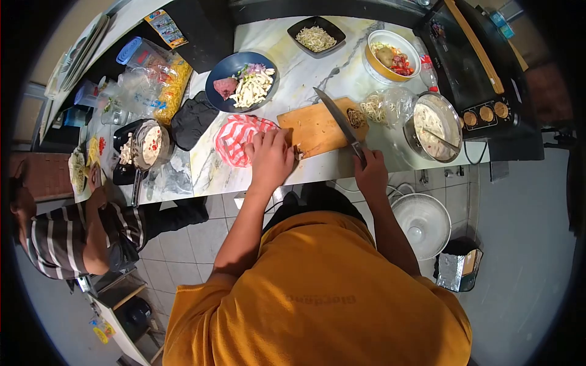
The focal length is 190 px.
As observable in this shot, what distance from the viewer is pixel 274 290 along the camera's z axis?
21.4 cm

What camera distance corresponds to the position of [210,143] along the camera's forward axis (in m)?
0.487

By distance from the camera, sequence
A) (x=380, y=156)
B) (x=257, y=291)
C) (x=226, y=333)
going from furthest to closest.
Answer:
(x=380, y=156) > (x=257, y=291) > (x=226, y=333)

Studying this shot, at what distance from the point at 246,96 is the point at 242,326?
49.1 centimetres

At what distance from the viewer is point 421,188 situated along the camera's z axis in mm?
1393

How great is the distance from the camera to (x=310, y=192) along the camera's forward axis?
133.5cm

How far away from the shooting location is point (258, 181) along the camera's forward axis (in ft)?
1.246

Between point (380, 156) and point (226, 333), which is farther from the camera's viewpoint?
point (380, 156)

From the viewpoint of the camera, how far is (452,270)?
46.24 inches

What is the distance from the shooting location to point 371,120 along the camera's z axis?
0.483m

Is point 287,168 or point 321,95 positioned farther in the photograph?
point 321,95

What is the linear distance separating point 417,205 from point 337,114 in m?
0.936

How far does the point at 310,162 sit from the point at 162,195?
486mm

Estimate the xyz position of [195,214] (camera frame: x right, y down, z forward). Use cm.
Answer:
(-76.4, 19.5, 128.5)

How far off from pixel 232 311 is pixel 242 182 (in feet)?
1.197

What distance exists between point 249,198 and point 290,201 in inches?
42.06

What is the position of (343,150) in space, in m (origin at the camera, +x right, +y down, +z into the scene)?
(0.127, -0.102, 0.485)

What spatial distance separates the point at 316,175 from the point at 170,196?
457 millimetres

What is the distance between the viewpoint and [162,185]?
498mm

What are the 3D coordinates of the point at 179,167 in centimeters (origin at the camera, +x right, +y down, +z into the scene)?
(-35.7, -6.6, 49.5)

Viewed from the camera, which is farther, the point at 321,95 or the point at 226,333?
the point at 321,95

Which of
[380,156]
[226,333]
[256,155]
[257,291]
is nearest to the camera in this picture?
[226,333]

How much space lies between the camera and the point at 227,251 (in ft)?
1.166
